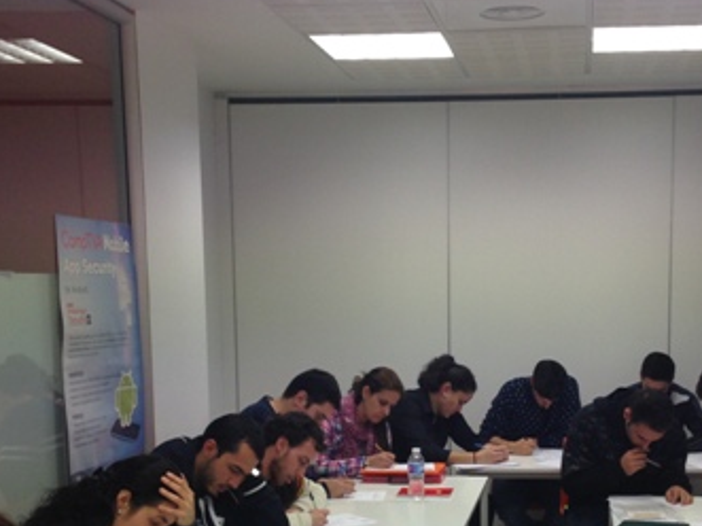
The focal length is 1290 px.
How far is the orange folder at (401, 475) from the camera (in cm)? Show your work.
Opposite edges: (360, 473), (446, 473)
Actual size ≈ 36.7 cm
Size in pixels = 446 - 360 = 86 px
Distance = focal length · actual size / size in pixels = 1290 · 36.7 / 86 = 550.5 cm
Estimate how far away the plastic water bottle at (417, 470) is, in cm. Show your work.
Opposite edges: (415, 447), (416, 499)
Actual size ≈ 19.8 cm
Size in pixels = √((416 - 415)² + (499 - 447)²) = 52 px
Distance = focal length · actual size / size in pixels = 1290 · 19.8 / 52 = 491.2 cm
